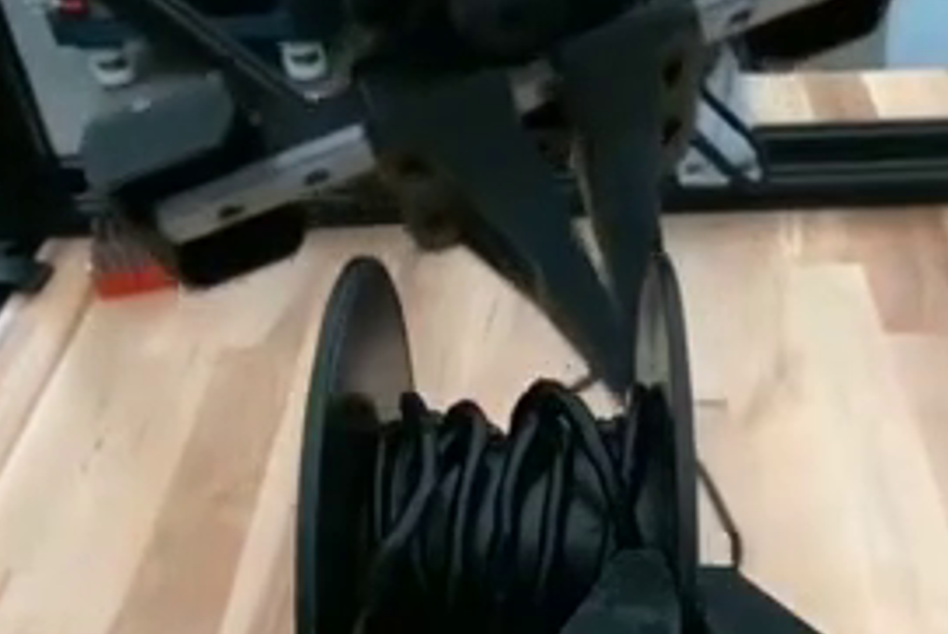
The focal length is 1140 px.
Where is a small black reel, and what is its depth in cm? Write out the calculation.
Position in the image: (474, 513)
Endpoints: (298, 550), (693, 546)
Apparent span = sqrt((693 - 298)^2 + (550 - 546)^2) = 395 px
Real span: about 4.0 cm
Distance from the camera = focal length * real span / apparent span = 1140 * 4.0 / 395 = 11.5 cm
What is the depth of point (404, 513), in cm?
12.4
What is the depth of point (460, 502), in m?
0.12
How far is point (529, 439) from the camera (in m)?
0.13
